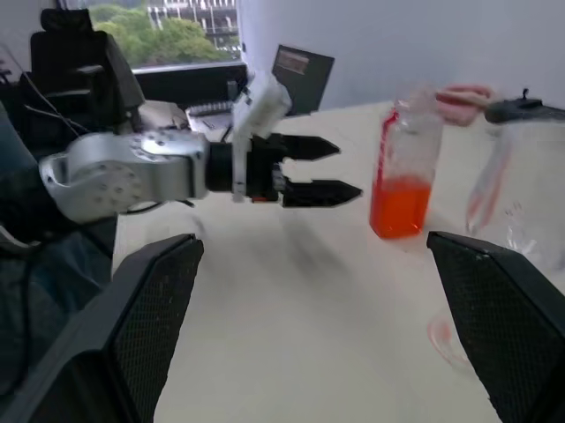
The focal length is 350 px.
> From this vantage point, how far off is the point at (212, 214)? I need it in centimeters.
approx. 44.9 cm
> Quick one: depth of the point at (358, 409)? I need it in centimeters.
approx. 23.6 cm
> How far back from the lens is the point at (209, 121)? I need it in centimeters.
approx. 107.3 cm
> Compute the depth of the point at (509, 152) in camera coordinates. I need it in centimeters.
approx. 19.8 cm
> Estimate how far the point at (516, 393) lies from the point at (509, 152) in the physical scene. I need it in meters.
approx. 0.172 m
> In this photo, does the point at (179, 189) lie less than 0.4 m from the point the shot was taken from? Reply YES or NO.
YES
